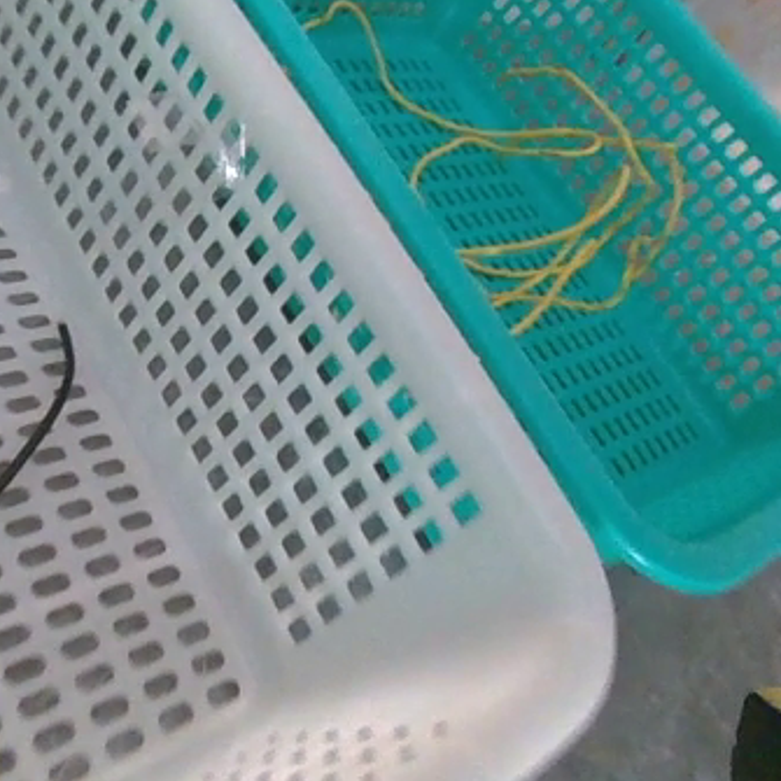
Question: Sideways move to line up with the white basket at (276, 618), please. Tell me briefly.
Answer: Around 22 millimetres left.

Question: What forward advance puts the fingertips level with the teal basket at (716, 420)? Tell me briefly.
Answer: 324 millimetres along the approach axis.

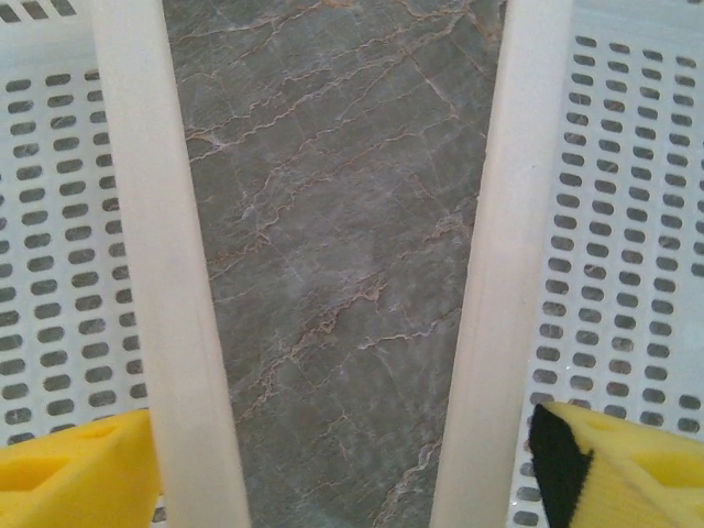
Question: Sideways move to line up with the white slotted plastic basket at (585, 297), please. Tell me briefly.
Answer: Around 99 millimetres right.

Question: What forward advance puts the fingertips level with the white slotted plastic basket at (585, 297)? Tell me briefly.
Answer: 91 millimetres along the approach axis.

